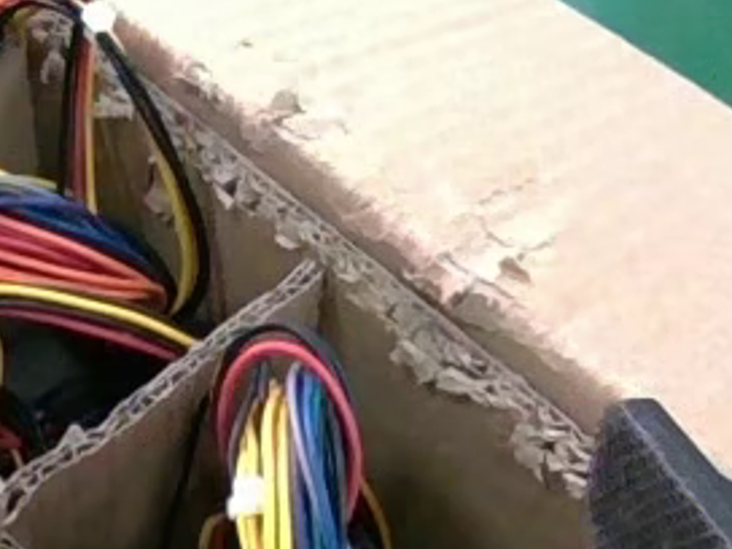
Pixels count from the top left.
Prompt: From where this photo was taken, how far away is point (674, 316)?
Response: 22.9cm.

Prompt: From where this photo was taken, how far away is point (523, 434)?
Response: 21.3cm.

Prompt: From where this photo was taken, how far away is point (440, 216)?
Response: 22.8cm.

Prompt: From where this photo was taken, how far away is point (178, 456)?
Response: 22.0cm.

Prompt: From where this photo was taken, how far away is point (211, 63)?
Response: 24.2cm.

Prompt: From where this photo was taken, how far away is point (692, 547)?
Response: 12.9cm.

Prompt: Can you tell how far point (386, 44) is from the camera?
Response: 27.3cm.

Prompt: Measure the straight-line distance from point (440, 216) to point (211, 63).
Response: 5.7cm.

